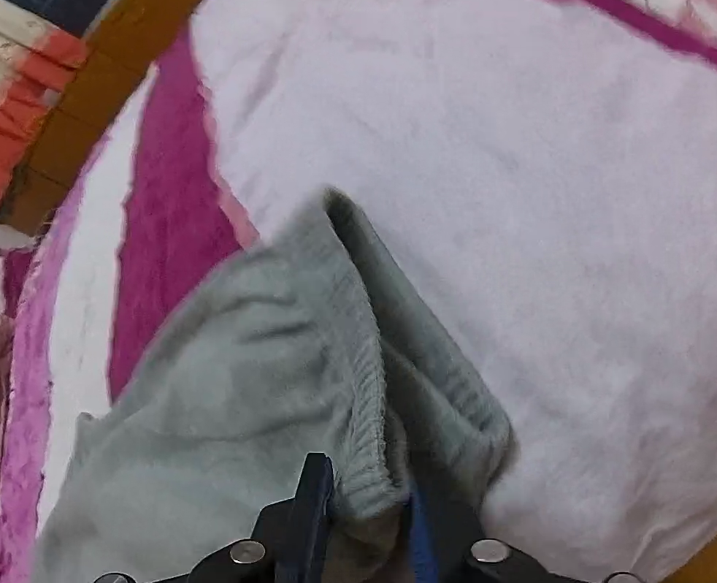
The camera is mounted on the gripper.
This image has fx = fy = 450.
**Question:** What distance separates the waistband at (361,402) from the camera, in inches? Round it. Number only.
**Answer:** 5

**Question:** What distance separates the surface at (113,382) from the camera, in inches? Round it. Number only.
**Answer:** 12

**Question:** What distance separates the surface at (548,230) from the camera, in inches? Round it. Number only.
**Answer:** 5

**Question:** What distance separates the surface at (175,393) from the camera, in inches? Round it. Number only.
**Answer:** 8

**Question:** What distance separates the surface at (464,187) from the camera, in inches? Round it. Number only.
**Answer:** 6

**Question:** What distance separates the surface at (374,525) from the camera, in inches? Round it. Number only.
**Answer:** 4

